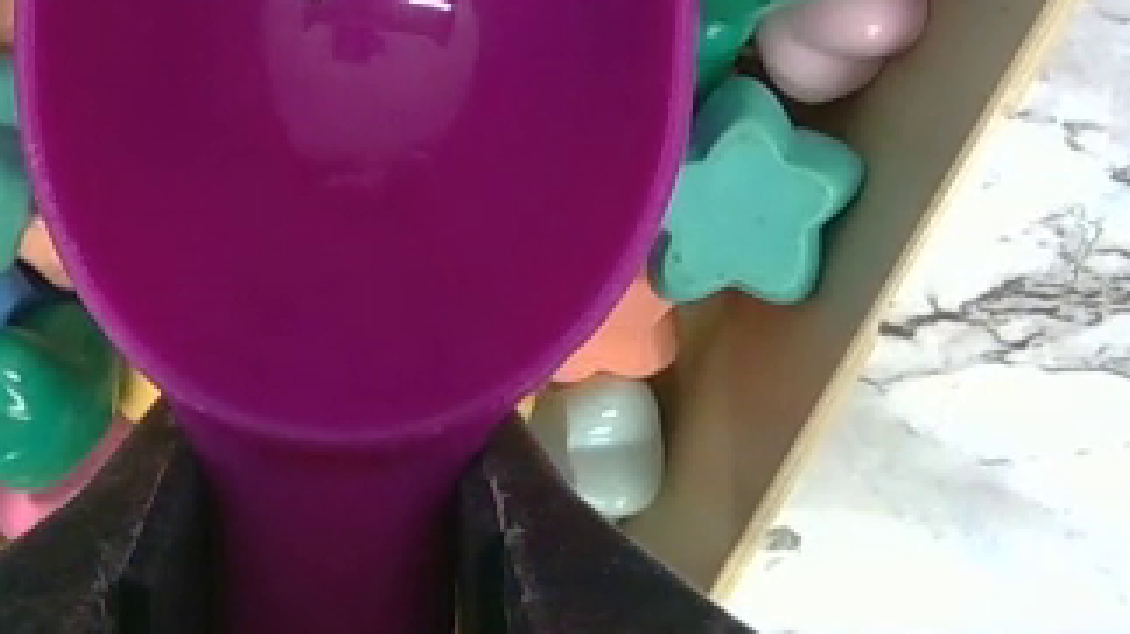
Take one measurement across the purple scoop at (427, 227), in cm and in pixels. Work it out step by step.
Actual size: about 5.4 cm
Opposite edges: (47, 227), (655, 227)
Apparent size = 655 - 47 = 608 px
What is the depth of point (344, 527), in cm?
12.0
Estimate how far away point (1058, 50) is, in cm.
16.4
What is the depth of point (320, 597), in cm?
12.2
